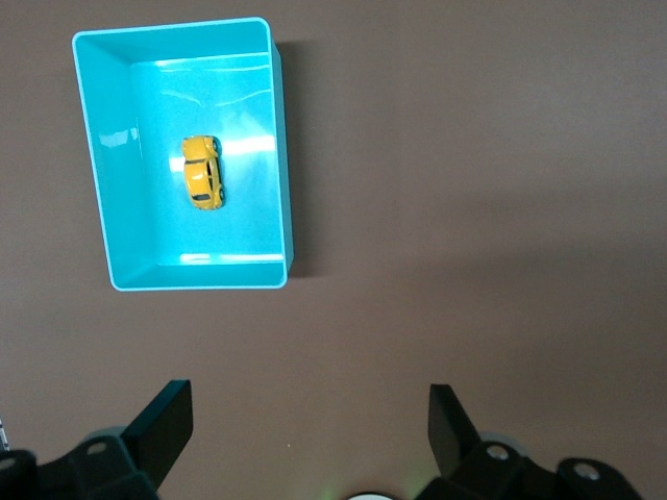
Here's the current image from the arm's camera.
How big is the gap between the gripper tips and the bin at x=281, y=156?
(a) 21.3 cm
(b) 80.0 cm
(c) 41.3 cm
c
